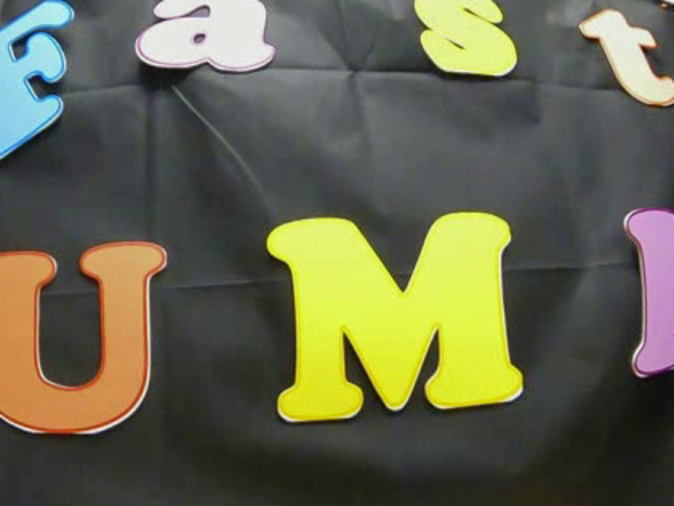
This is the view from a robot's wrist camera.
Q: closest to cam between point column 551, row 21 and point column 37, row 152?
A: point column 37, row 152
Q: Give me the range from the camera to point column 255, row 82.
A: 729mm
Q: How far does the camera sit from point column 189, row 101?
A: 707mm
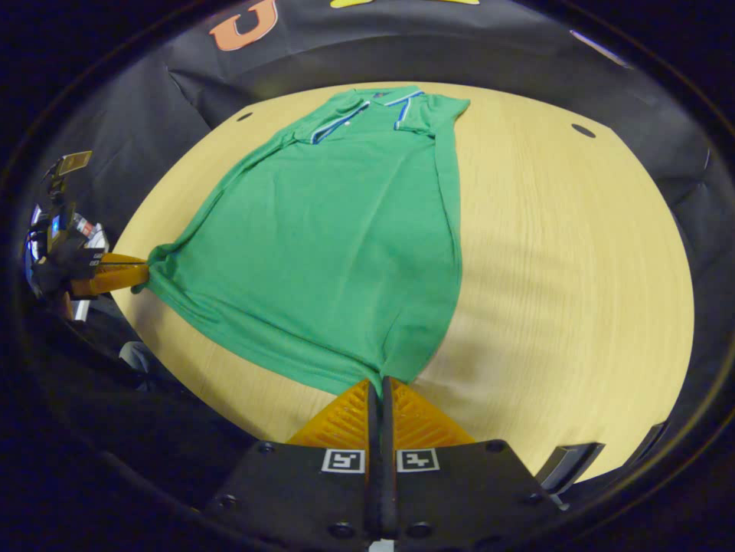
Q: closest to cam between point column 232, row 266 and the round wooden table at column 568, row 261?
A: the round wooden table at column 568, row 261
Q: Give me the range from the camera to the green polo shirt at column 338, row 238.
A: 216mm
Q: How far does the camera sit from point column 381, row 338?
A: 168mm
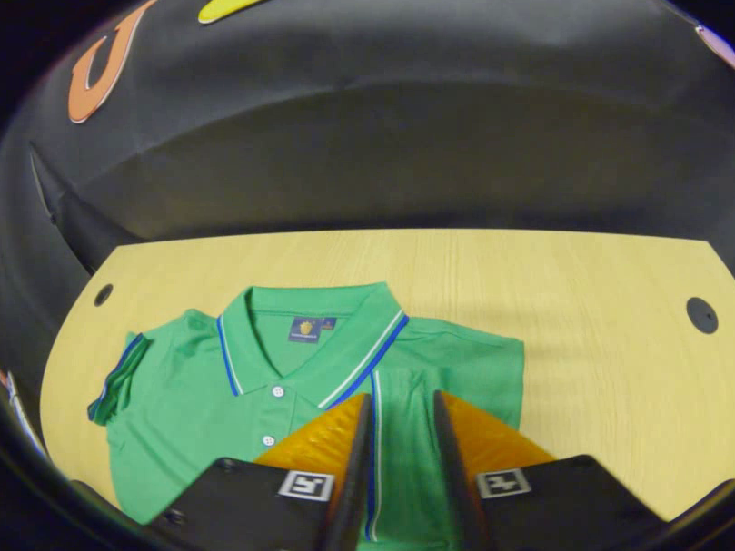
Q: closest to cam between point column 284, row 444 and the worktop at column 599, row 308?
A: point column 284, row 444
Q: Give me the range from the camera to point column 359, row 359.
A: 216mm
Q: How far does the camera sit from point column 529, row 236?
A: 293mm
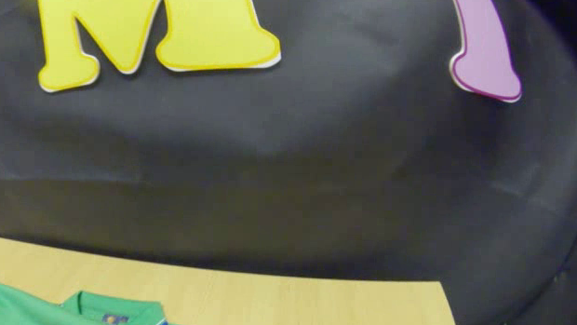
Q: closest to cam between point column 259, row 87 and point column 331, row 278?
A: point column 259, row 87
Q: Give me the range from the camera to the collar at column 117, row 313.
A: 330mm
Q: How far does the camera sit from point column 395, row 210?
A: 441mm
